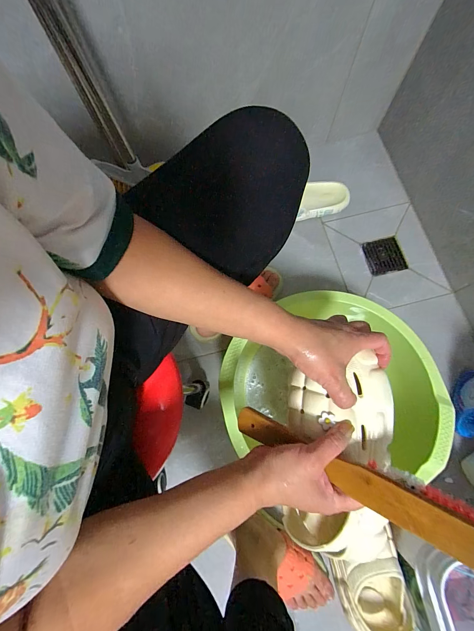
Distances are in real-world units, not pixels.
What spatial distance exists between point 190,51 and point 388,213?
59.9cm

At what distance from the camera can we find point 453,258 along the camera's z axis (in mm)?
700

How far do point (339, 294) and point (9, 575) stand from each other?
52.8 centimetres

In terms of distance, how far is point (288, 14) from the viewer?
0.547m

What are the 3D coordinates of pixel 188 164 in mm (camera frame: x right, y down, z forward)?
(-53, -166, 312)

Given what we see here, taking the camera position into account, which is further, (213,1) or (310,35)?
(310,35)

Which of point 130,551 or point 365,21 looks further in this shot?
point 365,21

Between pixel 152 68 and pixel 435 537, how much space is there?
796 millimetres

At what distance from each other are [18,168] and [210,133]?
0.201m

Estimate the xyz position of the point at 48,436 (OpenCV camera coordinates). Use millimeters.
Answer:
(-115, 74, 173)

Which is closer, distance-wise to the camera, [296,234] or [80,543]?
[80,543]

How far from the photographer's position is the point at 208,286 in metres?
0.280

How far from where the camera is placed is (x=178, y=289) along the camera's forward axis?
0.273m

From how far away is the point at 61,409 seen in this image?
0.596ft

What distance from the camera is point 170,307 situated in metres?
0.281

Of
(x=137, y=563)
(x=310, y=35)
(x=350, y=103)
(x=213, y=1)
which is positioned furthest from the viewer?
(x=350, y=103)

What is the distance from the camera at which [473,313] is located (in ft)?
2.227

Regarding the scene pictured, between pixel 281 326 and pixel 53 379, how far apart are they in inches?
7.80

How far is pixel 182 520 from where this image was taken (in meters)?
0.254

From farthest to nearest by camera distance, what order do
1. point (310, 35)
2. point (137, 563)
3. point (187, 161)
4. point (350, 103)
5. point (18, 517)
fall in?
point (350, 103)
point (310, 35)
point (187, 161)
point (137, 563)
point (18, 517)

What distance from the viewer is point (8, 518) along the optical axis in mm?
153

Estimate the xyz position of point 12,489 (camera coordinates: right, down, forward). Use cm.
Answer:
(-12.4, 9.6, 15.7)

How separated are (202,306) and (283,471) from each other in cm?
17.9
